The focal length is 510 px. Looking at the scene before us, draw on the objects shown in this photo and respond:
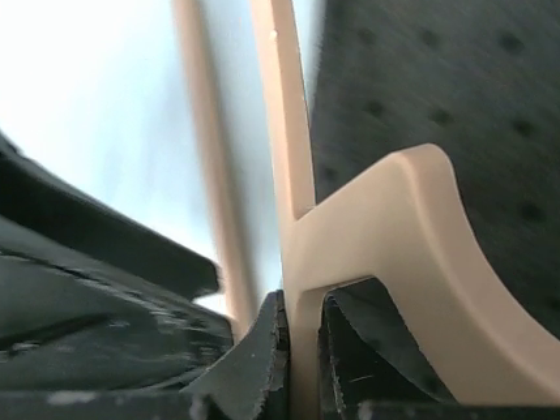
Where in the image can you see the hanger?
(409, 234)

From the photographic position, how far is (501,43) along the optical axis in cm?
12.2

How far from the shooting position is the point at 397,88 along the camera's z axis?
0.466 feet

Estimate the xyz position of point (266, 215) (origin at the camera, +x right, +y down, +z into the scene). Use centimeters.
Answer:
(-0.5, 0.2, 20.8)

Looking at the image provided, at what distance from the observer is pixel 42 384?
0.130 m

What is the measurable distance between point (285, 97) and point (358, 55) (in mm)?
40

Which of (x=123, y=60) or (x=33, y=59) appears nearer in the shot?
(x=123, y=60)

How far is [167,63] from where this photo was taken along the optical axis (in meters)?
0.259

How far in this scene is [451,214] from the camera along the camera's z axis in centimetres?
7.2

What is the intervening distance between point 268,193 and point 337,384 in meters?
0.130

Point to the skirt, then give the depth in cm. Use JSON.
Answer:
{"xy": [526, 90], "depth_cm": 11.6}

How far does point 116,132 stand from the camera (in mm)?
303

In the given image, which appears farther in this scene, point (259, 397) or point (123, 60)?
point (123, 60)

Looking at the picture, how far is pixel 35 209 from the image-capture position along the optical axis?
0.172 m

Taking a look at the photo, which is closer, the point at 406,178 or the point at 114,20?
the point at 406,178

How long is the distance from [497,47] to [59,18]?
320mm

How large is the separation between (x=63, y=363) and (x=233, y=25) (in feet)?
0.490

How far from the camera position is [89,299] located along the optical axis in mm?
129

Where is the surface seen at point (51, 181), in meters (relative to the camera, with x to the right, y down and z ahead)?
(-0.075, -0.009, 0.174)
